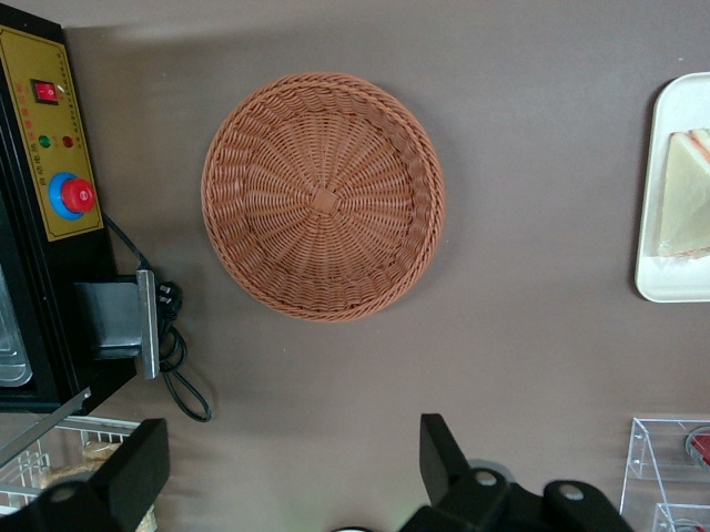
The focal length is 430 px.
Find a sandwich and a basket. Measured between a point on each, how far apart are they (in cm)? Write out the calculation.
Sandwich: at (683, 211), depth: about 51.0 cm
Basket: at (323, 197), depth: about 54.5 cm
Gap across the image: about 43.3 cm
Depth gap = 54.5 - 51.0 = 3.5 cm
Distance = sqrt(gap across the image^2 + depth gap^2) = sqrt(43.3^2 + 3.5^2) = 43.4 cm
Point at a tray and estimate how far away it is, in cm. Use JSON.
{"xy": [653, 284], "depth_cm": 53.8}
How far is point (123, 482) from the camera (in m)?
0.114
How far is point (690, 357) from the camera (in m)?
0.563
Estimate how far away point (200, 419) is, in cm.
67.4
